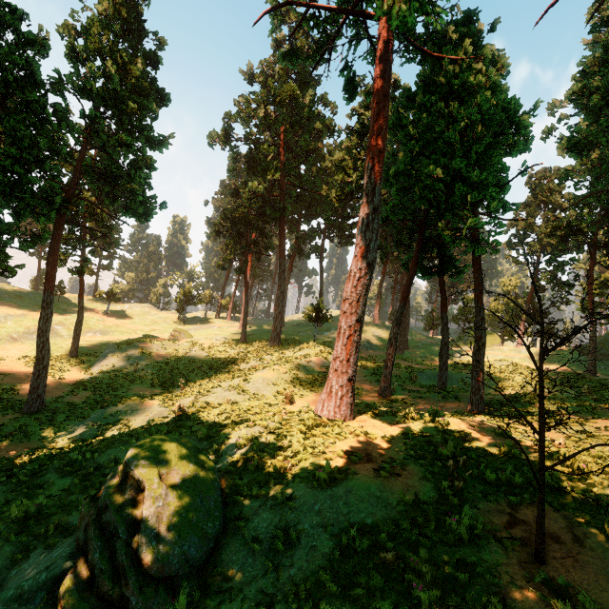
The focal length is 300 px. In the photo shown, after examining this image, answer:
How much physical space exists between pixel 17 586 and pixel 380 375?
831 inches

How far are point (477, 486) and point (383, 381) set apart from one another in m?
11.4

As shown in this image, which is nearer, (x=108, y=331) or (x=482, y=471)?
(x=482, y=471)

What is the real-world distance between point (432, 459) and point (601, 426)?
8.14 metres

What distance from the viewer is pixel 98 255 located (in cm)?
6031

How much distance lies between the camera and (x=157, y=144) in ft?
74.4

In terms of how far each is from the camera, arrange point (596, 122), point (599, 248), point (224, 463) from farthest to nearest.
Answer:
point (599, 248) → point (596, 122) → point (224, 463)

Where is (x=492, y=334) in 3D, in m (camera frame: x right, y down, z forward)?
(28.91, 4.61, 46.84)

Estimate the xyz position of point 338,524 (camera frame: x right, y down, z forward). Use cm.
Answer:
(78, 511, 707)

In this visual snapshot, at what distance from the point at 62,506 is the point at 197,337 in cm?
3457

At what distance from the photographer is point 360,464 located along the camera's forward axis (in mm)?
9117

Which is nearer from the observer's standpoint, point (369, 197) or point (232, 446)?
point (232, 446)

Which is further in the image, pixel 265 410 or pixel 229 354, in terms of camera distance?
pixel 229 354

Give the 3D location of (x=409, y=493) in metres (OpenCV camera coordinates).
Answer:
(2.71, 4.87, 7.86)

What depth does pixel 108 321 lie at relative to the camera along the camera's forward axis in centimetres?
4631

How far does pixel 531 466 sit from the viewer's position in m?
5.79

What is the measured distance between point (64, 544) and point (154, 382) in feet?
63.7

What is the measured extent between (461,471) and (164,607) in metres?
7.83

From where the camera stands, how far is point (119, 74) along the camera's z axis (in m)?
21.6

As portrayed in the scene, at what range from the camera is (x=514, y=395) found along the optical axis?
757 inches

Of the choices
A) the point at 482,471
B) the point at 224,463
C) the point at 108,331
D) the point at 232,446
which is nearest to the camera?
the point at 482,471

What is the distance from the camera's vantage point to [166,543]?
6520 millimetres

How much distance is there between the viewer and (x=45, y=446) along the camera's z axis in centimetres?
1552
